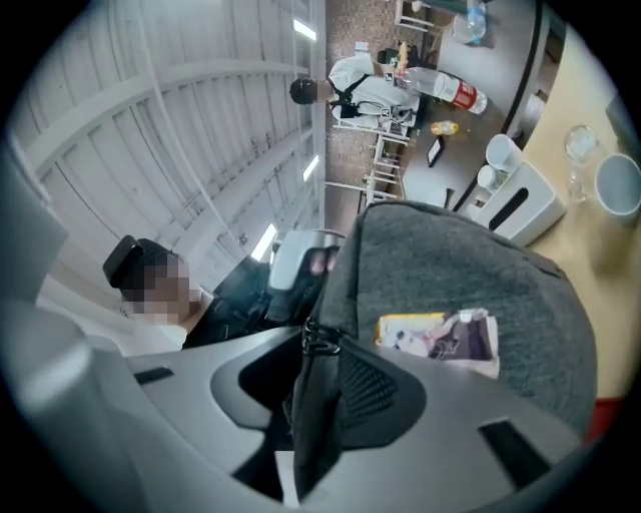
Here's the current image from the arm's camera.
<question>How far is the printed card from where the picture was taken?</question>
<answer>0.06 m</answer>
<question>Quick one: depth of the point at <216, 139>?</question>
<answer>1.41 m</answer>
<question>Camera distance of the point at <411, 143>?</question>
<answer>2.58 m</answer>
